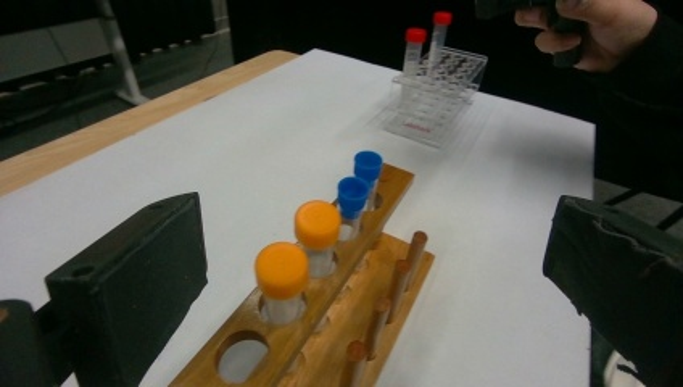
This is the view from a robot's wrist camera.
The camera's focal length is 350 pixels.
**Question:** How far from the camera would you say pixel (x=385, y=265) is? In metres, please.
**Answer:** 0.278 m

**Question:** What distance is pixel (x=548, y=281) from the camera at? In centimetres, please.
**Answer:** 29.4 cm

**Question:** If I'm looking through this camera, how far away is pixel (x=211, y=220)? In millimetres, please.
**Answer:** 323 mm

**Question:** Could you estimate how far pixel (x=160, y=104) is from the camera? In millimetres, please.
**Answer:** 522 mm

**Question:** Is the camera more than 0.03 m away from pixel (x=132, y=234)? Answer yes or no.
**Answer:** yes

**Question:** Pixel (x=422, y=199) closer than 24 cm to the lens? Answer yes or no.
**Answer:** no

